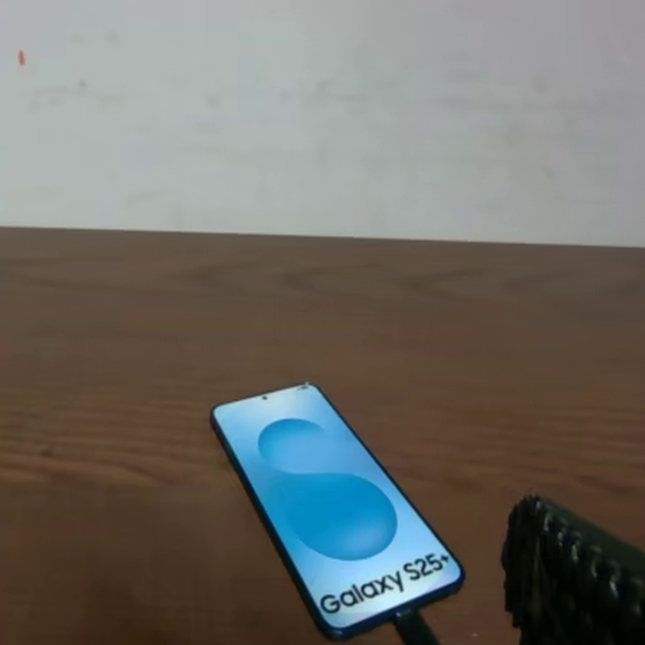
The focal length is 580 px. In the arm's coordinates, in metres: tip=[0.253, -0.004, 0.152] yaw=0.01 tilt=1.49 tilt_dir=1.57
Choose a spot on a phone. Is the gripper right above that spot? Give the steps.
Phone: at (371, 563)
Spot straight below the gripper: below the picture
Gap right in the picture ≈ 0.065 m
Gap up in the picture ≈ 0.107 m
Picture right, in the arm's axes = (cos(yaw), sin(yaw)) = (cos(0.01), sin(0.01)) = (1.000, 0.010)
Picture up, in the arm's axes = (-sin(yaw), cos(yaw)) = (-0.010, 1.000)
Move = gap right · picture right + gap up · picture up = 0.065 · (1.000, 0.010) + 0.107 · (-0.010, 1.000) = (0.064, 0.108) m
New position = tip + move = (0.253, -0.004) + (0.064, 0.108) = (0.317, 0.104) m
Distance to move = √(0.064² + 0.108²) = 0.126 m
Lined up (within 0.02 m)? 0.126 ≥ 0.02, so no
